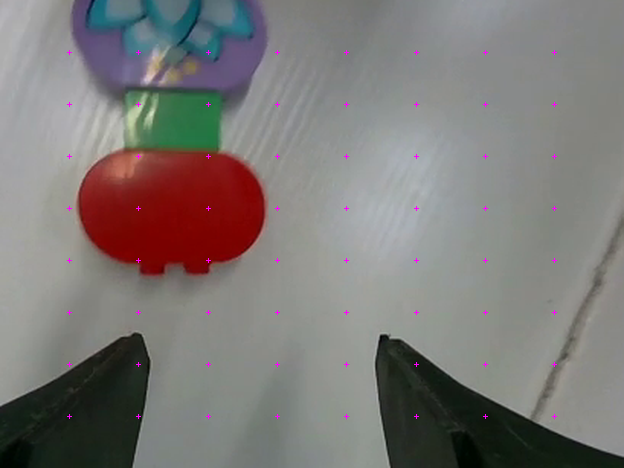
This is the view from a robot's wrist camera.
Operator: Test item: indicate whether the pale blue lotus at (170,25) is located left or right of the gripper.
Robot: left
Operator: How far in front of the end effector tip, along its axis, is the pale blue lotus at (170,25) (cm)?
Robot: 10.4
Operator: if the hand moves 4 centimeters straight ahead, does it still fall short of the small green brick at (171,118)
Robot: yep
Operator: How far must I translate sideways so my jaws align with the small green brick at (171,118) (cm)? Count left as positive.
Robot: 3.1
